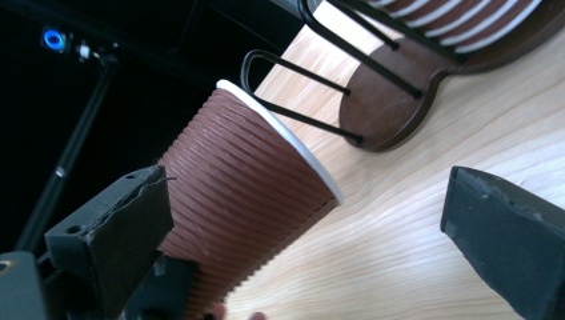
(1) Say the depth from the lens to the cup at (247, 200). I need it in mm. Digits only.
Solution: 113
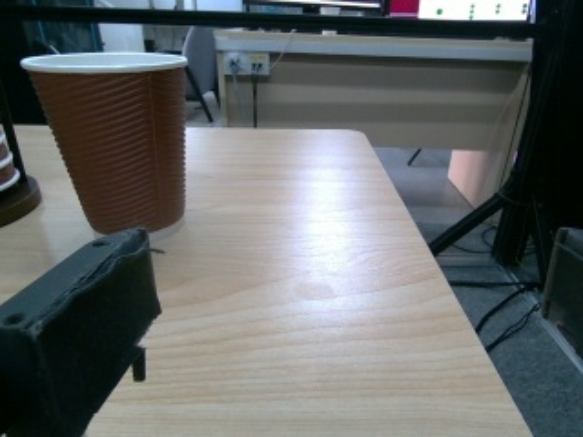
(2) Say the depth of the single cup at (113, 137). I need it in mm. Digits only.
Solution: 223
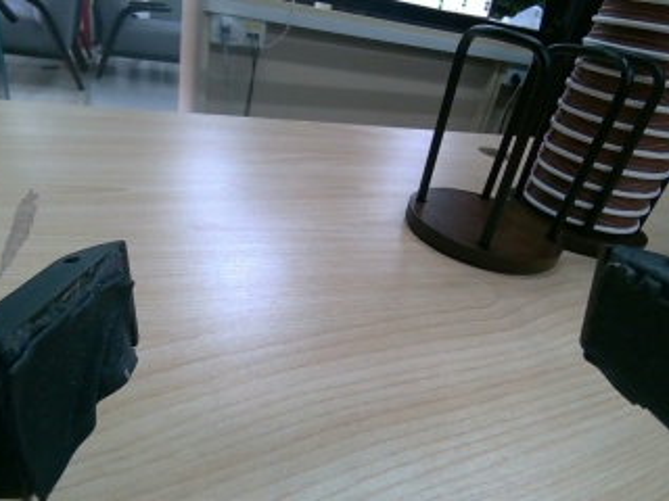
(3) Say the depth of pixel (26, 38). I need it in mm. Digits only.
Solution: 2436
